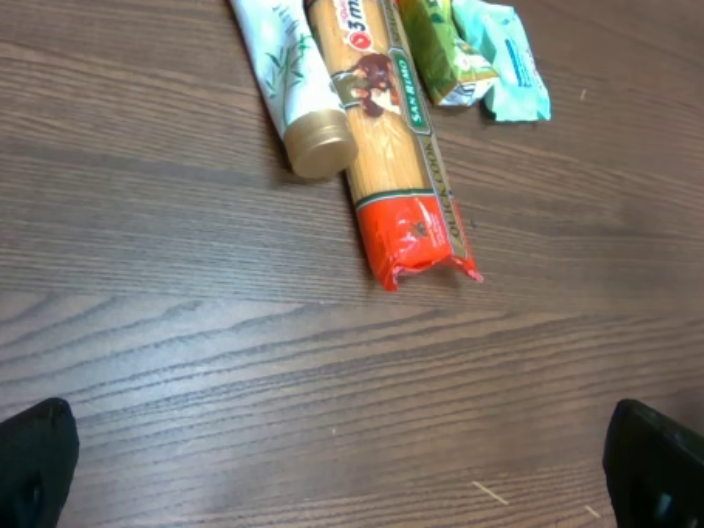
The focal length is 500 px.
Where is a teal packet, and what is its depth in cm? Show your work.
Location: (519, 101)
Edges: (480, 1), (525, 120)
Span in the image = √((525 − 480)² + (120 − 1)²) = 127 px
Actual span ≈ 12.3 cm
Depth = focal length × actual span ÷ span in the image = 500 × 12.3 ÷ 127 = 48.4 cm
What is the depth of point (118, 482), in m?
0.262
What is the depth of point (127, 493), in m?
0.262
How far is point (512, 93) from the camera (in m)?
0.461
